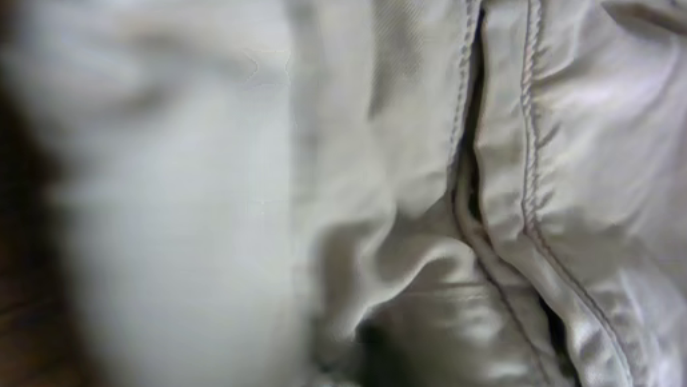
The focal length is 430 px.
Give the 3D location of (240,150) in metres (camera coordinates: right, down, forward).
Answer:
(-0.023, -0.010, 0.095)

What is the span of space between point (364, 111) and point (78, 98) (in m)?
0.068

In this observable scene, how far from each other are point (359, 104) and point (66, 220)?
0.241 feet

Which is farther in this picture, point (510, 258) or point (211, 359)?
point (510, 258)

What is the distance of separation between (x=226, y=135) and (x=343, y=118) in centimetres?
3.3

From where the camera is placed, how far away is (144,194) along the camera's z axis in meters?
0.082

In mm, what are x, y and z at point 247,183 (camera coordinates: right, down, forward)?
(-22, -2, 97)

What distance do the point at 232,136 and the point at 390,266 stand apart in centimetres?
5.9

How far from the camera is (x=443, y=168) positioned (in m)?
0.140

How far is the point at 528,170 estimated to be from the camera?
0.159 m

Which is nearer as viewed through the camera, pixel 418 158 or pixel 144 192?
pixel 144 192

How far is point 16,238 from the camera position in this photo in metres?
0.069

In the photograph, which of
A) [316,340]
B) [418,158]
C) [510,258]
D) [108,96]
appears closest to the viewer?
[108,96]

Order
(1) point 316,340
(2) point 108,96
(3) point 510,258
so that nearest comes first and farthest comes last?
(2) point 108,96, (1) point 316,340, (3) point 510,258

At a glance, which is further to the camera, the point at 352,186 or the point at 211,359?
the point at 352,186

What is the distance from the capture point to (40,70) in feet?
0.225

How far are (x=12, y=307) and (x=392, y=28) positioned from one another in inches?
4.18

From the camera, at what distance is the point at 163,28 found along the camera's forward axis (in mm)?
80

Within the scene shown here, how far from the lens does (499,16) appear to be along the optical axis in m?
0.144

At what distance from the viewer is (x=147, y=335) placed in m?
0.086

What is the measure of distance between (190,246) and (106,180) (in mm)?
21

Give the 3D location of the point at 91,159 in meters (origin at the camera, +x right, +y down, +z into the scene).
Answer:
(-0.045, -0.006, 0.075)

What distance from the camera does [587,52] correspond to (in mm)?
177
